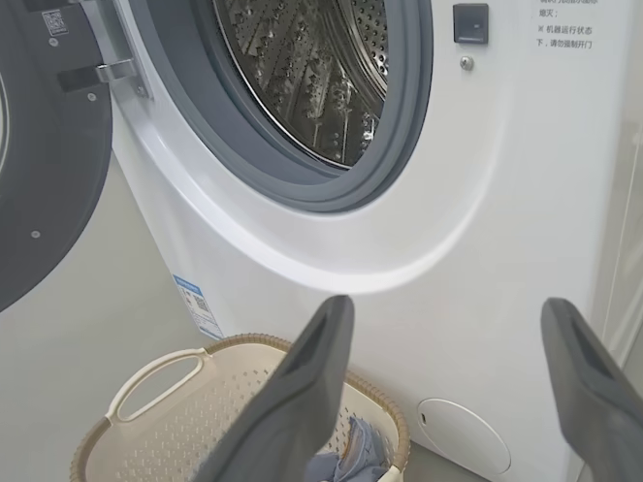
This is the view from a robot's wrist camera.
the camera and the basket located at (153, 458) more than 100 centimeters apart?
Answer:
no
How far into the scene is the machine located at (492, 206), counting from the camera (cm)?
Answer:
30.5 centimeters
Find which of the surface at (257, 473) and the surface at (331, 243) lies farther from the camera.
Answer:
the surface at (331, 243)
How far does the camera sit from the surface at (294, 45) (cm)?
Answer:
61.3 centimeters
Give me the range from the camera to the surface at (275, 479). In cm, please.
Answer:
6.9 centimeters
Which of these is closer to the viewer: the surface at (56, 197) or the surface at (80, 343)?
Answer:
the surface at (56, 197)
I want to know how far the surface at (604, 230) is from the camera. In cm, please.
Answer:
26.0 centimeters
